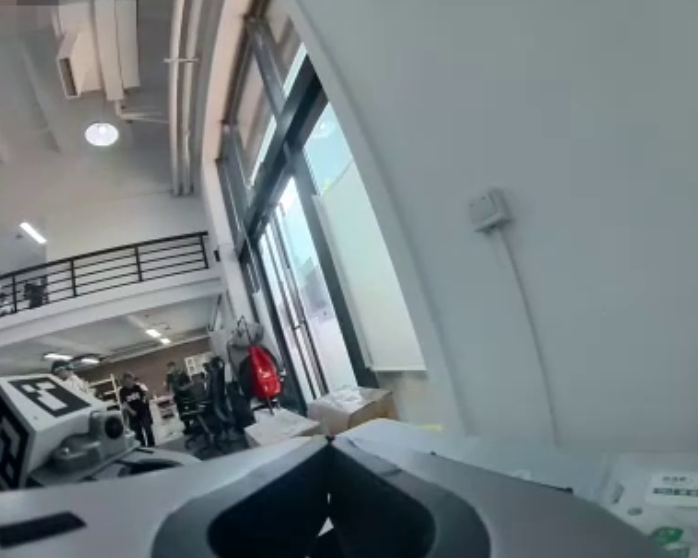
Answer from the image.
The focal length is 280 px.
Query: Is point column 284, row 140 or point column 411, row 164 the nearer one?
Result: point column 411, row 164
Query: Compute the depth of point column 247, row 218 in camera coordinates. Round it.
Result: 3.0 m
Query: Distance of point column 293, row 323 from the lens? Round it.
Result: 2.6 m
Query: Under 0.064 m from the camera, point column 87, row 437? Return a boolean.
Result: false
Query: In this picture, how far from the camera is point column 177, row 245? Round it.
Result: 4.5 m
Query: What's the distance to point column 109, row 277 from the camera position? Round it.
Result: 3.9 m
